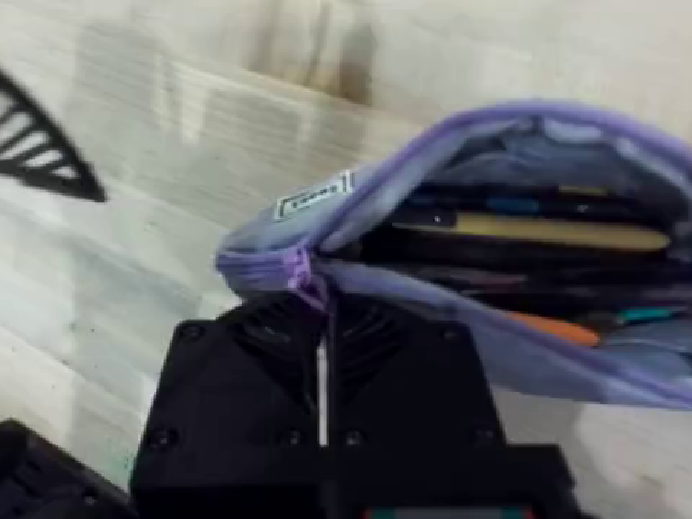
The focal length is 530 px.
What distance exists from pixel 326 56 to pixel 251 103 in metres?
0.051

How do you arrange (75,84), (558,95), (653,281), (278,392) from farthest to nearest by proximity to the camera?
(75,84) → (558,95) → (653,281) → (278,392)

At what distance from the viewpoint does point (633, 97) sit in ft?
0.810

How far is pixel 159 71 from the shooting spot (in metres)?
0.321

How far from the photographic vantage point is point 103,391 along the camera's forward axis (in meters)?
0.353

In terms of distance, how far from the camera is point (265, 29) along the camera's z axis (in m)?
0.298

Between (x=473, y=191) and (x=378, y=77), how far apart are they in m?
0.092

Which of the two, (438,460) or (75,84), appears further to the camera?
(75,84)

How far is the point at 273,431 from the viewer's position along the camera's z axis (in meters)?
0.121

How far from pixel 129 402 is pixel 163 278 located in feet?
0.294

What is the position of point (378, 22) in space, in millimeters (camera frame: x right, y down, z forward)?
(17, -126, 279)

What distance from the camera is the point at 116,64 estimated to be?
0.331 meters

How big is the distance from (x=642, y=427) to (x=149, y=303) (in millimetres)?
283

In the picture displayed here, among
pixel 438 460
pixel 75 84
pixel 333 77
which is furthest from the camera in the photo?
pixel 75 84

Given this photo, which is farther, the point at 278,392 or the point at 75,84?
the point at 75,84

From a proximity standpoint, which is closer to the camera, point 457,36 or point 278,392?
point 278,392

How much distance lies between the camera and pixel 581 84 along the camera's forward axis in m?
0.252

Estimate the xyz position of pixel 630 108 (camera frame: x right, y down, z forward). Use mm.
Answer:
(130, -69, 248)

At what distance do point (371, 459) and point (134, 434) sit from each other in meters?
0.289

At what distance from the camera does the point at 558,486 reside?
10.5 cm

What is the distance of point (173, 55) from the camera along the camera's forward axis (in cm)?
31.8

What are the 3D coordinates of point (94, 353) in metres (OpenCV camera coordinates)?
(-0.172, 0.065, 0.353)

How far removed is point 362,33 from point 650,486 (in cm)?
26.6
